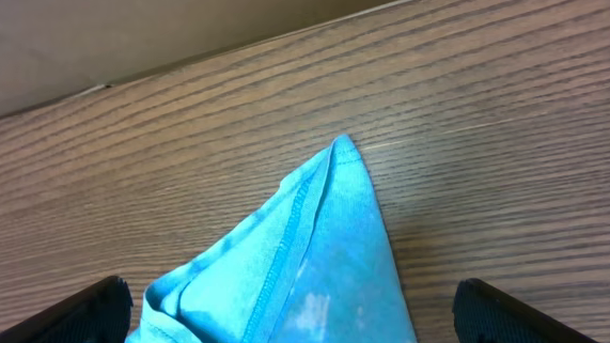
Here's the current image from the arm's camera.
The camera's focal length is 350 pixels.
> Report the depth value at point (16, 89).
Depth: 25.6 cm.
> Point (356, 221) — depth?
19.7 cm.
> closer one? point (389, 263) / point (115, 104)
The nearer one is point (389, 263).
